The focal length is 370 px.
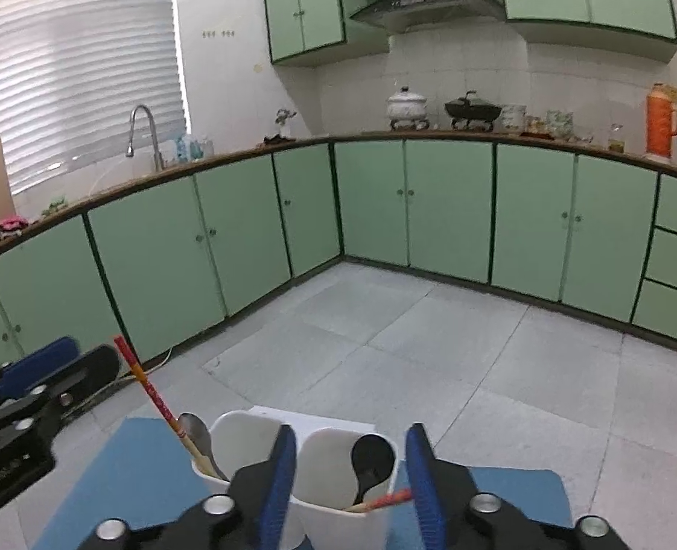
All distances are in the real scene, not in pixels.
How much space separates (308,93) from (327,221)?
1.13 meters

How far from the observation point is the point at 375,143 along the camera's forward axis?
187.9 centimetres

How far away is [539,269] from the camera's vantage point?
1530mm

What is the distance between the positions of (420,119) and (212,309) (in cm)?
148.7

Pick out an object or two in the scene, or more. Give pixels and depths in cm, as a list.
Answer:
- black spoon [371,461]: 24.7 cm
- grey spoon [197,438]: 24.9 cm

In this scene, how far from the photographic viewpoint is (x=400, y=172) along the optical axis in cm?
184.7

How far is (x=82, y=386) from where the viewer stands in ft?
0.43

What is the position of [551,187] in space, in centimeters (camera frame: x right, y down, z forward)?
(89.0, -41.0, 136.3)

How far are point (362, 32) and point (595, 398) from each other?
7.277ft

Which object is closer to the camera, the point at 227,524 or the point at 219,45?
the point at 227,524

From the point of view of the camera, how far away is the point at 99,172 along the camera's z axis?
5.121 ft

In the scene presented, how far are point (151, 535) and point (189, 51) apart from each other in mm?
2374

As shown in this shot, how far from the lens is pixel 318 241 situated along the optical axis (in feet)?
7.03

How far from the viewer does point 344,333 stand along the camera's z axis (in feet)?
5.13

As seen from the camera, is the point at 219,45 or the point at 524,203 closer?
the point at 524,203

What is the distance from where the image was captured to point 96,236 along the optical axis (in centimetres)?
118.3

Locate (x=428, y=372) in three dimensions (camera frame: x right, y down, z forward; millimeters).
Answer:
(320, 344, 1259)

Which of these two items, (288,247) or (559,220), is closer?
(559,220)
